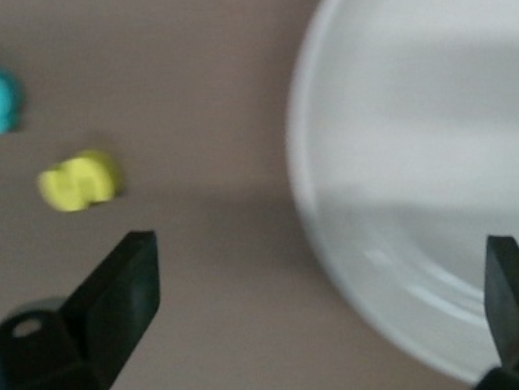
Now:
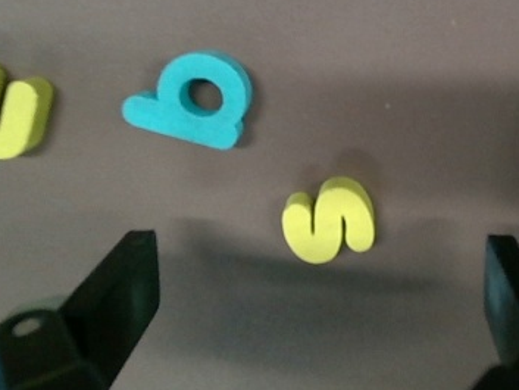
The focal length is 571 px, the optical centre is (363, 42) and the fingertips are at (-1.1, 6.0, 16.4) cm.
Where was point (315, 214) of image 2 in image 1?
[67, 177]
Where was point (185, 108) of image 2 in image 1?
out of view
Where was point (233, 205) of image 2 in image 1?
[3, 172]
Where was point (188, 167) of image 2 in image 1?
out of view
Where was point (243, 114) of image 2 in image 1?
[7, 109]
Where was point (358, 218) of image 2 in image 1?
[100, 179]
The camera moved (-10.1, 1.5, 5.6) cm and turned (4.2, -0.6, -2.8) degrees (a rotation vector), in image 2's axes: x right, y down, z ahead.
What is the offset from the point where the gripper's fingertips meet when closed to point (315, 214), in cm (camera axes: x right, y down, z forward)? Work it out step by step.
Match in image 1: (67, 177)
Lens distortion: small
Without the rotation = (67, 177) rotated by (-4.2, 0.6, 2.8) degrees = (62, 206)
Shift in x = 62 − 315 = -253 px
Pixels from centre = 62 − 363 = -301 px
Depth = (focal length × move right − pixels from centre × move ahead) ÷ shift = (571 × (-10.1) − (-301) × 5.6) ÷ (-253) = (-5767.1 − (-1685.6)) ÷ (-253) = -4081.5 ÷ (-253) = 16.1 cm
Right of the camera = (x − centre x) × depth ÷ focal length = (315 − 363) × 16.1 ÷ 571 = -1.4 cm
Down from the camera = (y − centre y) × depth ÷ focal length = (214 − 42) × 16.1 ÷ 571 = 4.8 cm
From the fingertips = (right, down, depth) − fingertips = (-1.4, 4.8, 16.1) − (-1.1, 6.0, 16.4) = (-0.3, -1.2, -0.3) cm
If I closed now, would that point be between the fingertips? maybe
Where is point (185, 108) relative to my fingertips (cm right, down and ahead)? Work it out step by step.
Match in image 1: out of view, so can't triangulate
Estimated depth ≈ 15.3 cm
Right of the camera = (x − centre x) × depth ÷ focal length = (185 − 363) × 15.3 ÷ 571 = -4.8 cm
Down from the camera = (y − centre y) × depth ÷ focal length = (108 − 42) × 15.3 ÷ 571 = 1.8 cm
From the fingertips = (right, down, depth) − fingertips = (-4.8, 1.8, 15.3) − (-1.1, 6.0, 16.4) = (-3.7, -4.2, -1.1) cm
If I closed now, would that point be between the fingertips? no
